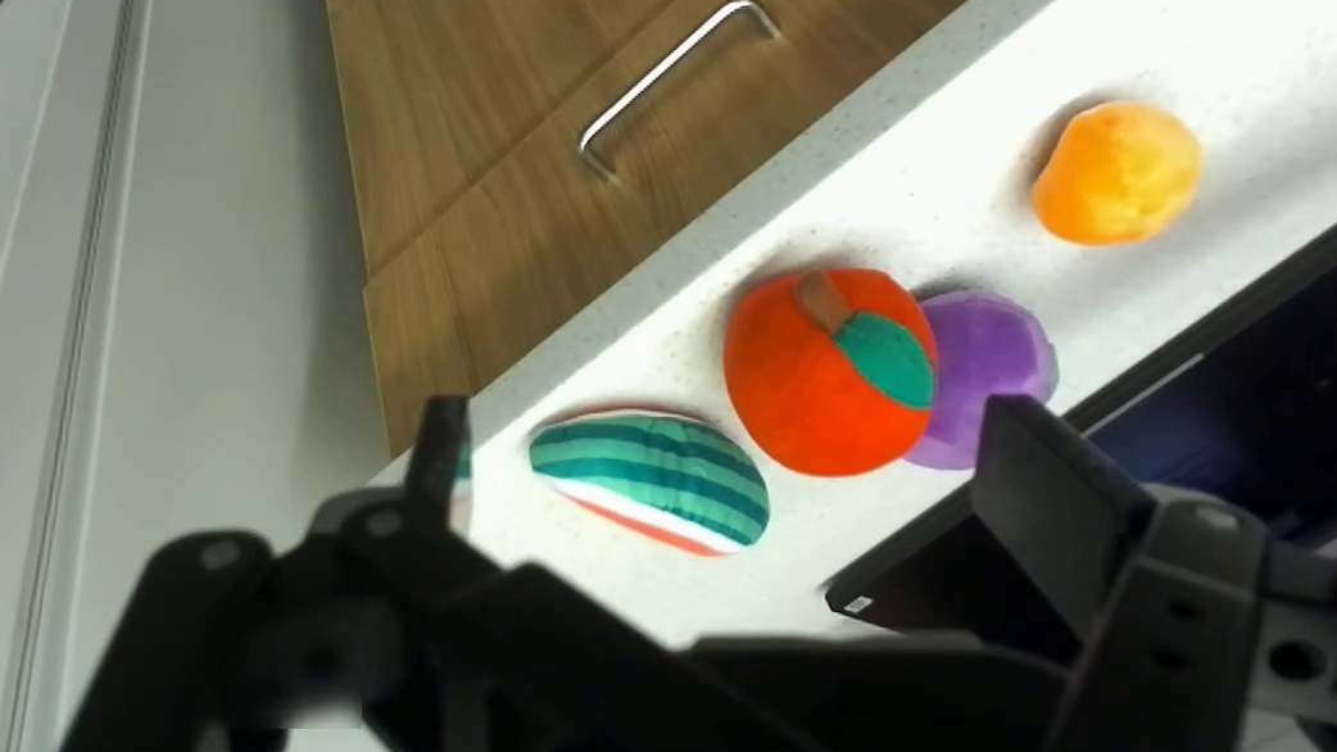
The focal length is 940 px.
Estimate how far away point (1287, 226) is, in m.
0.43
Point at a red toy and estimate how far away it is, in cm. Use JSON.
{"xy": [805, 380], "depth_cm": 34.2}
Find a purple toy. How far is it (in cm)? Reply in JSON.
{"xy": [988, 368], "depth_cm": 37.0}
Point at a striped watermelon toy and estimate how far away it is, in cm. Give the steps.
Location: (649, 470)
Edges: (546, 427), (770, 516)
Apparent size = √((770 − 546)² + (516 − 427)²) = 241 px
True size ≈ 10.5 cm
Depth = focal length × true size ÷ apparent size = 940 × 10.5 ÷ 241 = 41.0 cm
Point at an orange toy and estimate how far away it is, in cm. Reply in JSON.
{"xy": [1119, 173], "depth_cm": 33.3}
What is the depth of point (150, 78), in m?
0.71
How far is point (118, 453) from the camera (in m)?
0.47
